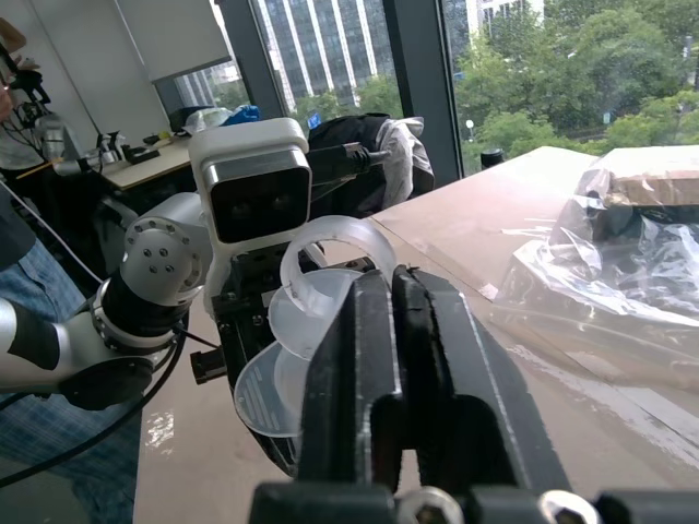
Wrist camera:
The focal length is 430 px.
<question>Estimate depth: the surface at <501, 359>. Answer in mm. Roughly is fine.</question>
<answer>68 millimetres</answer>
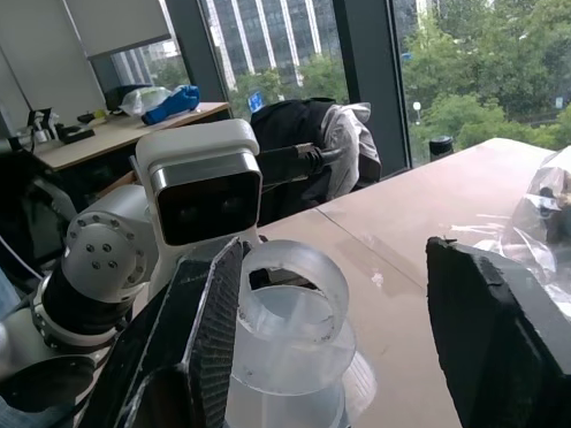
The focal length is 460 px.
<question>Estimate depth: the surface at <192, 394>. Answer in mm. Roughly is fine.</question>
<answer>62 millimetres</answer>
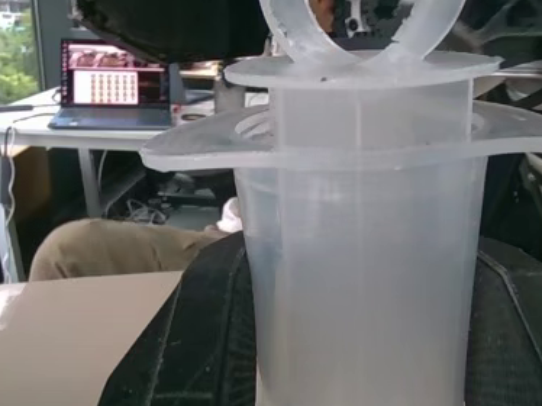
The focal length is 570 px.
<question>Estimate depth: the surface at <434, 247>. Answer in mm. Roughly is fine.</question>
<answer>78 millimetres</answer>
